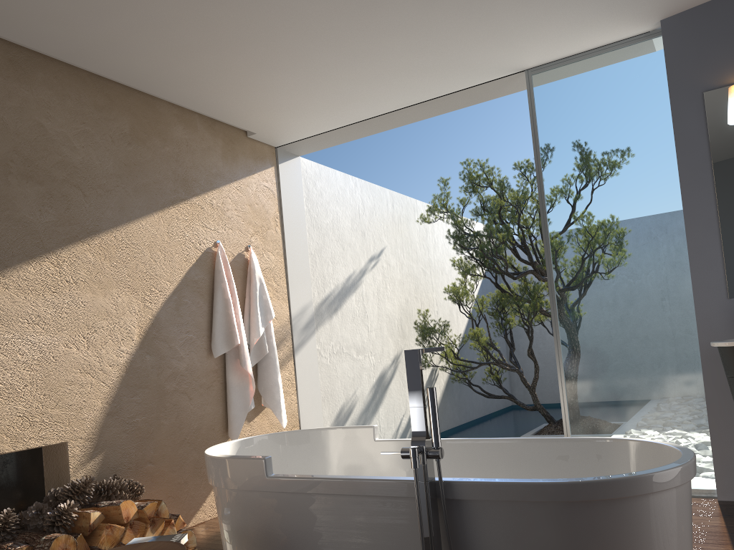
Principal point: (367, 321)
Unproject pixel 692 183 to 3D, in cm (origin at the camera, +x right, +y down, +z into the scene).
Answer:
(200, -85, 391)

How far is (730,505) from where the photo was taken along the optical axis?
147 inches

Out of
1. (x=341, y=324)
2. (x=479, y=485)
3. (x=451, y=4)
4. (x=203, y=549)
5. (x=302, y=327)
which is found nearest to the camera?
(x=479, y=485)

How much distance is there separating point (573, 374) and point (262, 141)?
322cm

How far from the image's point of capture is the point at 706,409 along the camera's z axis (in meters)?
3.98

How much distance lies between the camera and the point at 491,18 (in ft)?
12.4

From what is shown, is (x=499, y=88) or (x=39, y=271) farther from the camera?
(x=499, y=88)

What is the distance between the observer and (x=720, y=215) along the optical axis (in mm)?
3821

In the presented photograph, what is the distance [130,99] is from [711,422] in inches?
169

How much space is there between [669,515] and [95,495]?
3019 millimetres

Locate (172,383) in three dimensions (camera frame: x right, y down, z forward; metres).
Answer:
(-1.34, 0.43, 4.38)

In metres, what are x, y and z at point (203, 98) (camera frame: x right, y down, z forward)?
(-1.16, -1.58, 4.51)

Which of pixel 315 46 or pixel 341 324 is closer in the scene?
pixel 315 46

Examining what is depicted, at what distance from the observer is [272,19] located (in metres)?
3.55

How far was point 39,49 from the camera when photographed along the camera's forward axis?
3639 millimetres

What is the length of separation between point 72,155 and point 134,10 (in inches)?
40.1

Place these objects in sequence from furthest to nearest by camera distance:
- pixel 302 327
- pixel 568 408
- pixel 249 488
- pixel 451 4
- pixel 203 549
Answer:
pixel 302 327
pixel 568 408
pixel 203 549
pixel 451 4
pixel 249 488

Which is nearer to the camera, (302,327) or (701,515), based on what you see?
(701,515)

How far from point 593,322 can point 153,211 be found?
312cm

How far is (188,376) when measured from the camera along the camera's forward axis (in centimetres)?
451

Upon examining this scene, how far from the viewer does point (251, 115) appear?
193 inches

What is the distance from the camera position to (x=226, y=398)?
4.81m

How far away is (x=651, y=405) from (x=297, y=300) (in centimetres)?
303
